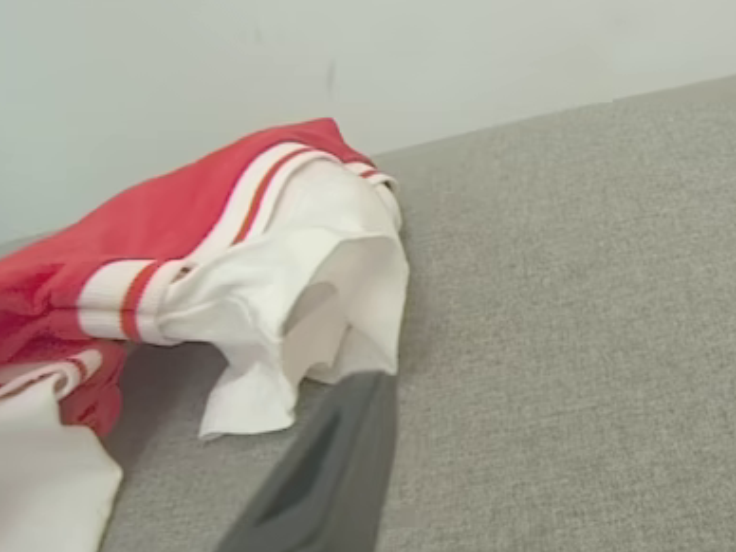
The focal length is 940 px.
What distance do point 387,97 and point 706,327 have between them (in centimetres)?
41.2

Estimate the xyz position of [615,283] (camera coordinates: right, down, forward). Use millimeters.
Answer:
(75, 1, 279)

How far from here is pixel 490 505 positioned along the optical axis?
0.22 metres

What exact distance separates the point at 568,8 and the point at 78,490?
0.44 meters

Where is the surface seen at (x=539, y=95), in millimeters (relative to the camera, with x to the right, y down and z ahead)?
(111, -118, 611)

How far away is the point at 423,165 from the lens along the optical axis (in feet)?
1.38

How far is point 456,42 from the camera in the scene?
0.61 meters

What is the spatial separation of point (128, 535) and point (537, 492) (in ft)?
0.35

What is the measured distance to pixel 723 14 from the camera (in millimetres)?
566

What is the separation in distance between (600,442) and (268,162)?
157 millimetres

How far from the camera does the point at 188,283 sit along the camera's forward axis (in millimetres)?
260

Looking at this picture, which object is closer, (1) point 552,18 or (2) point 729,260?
(2) point 729,260

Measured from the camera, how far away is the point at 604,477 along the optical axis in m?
0.21

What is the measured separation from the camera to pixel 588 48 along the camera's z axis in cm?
59.2

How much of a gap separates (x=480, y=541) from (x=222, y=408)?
92 mm

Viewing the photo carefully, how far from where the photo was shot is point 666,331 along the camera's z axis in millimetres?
250

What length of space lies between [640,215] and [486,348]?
0.08m

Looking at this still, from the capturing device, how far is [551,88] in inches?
23.90

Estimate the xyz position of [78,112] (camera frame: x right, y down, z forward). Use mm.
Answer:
(-177, -102, 672)
